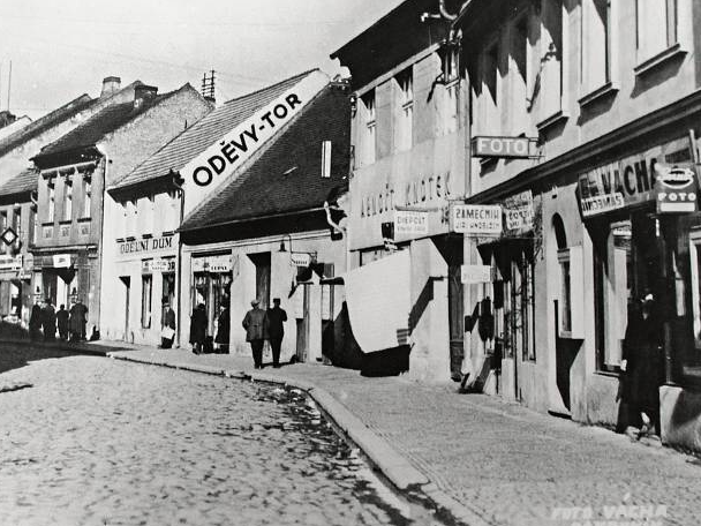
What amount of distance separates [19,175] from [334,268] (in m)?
7.34

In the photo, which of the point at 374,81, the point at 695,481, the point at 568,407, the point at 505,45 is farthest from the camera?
the point at 374,81

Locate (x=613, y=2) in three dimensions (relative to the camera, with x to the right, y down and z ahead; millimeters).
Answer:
(2766, -2732, 10607)

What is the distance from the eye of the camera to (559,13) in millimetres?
12654

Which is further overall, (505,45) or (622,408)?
(505,45)

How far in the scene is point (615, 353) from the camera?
11.1m

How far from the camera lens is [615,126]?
10675 millimetres

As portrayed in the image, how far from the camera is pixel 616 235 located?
36.1 feet

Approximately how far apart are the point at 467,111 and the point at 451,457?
8.67m

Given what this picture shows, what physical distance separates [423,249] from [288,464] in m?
9.86

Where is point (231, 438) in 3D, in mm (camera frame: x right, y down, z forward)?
(-1244, 1832, 10427)

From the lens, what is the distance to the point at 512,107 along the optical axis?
1453 cm

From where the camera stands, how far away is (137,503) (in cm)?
693

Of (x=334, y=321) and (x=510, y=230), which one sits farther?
(x=334, y=321)

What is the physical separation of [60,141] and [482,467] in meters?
22.6

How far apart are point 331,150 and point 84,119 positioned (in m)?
6.98

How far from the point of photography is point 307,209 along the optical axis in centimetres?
2411

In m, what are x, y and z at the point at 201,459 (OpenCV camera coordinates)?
(-1.34, 1.76, 8.98)

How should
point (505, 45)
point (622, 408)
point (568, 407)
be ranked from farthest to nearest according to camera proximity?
point (505, 45)
point (568, 407)
point (622, 408)

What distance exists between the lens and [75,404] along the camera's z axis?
43.0ft

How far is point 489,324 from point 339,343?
7.24 m

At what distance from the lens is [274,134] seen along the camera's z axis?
31134 millimetres

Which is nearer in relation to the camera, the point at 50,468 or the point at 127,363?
the point at 50,468
